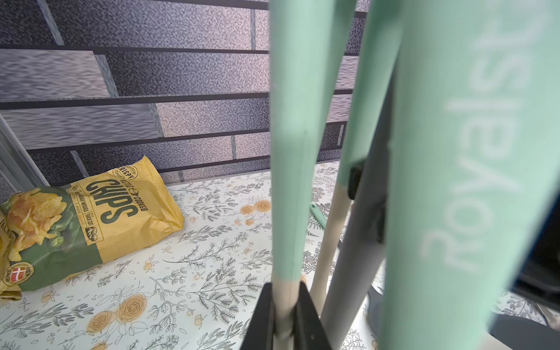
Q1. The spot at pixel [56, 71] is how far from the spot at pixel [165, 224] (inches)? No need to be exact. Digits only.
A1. 13

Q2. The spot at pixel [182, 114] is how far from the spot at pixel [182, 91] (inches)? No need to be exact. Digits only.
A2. 2

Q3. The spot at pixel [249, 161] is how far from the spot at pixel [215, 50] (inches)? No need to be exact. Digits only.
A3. 11

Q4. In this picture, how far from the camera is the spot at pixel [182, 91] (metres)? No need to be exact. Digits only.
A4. 0.48

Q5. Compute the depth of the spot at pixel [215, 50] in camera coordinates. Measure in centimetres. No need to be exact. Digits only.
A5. 46

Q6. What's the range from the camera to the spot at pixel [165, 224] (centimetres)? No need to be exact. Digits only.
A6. 41

